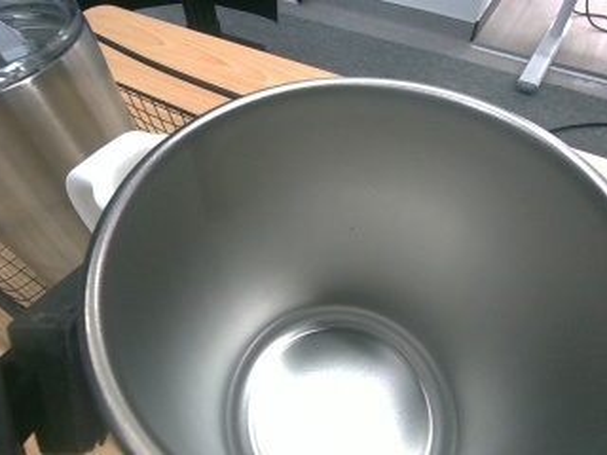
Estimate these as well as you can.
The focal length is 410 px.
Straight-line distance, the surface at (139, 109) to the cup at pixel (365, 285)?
About 346mm
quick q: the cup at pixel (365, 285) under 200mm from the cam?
Yes
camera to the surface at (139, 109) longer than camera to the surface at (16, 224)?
Yes
